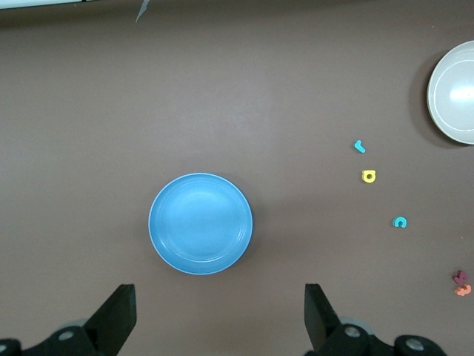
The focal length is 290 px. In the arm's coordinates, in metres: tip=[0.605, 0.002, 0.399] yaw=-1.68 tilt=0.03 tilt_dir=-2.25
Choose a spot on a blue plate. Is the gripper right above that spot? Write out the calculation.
Blue plate: pixel (201, 223)
Where the gripper would land: (228, 191)
Error right in the picture ≈ -0.057 m
Error up in the picture ≈ -0.063 m
Picture right, in the arm's axes = (cos(yaw), sin(yaw)) = (cos(-1.68), sin(-1.68)) = (-0.109, -0.994)
Picture up, in the arm's axes = (-sin(yaw), cos(yaw)) = (0.994, -0.109)
Move = error right * picture right + error up * picture up = -0.057 * (-0.109, -0.994) + (-0.063) * (0.994, -0.109) = (-0.056, 0.064) m
Target = tip + move = (0.605, 0.002) + (-0.056, 0.064) = (0.549, 0.066) m
Distance to move = sqrt((-0.056)^2 + 0.064^2) = 0.085 m
Lined up (within 0.02 m)? 0.085 >= 0.02, so no
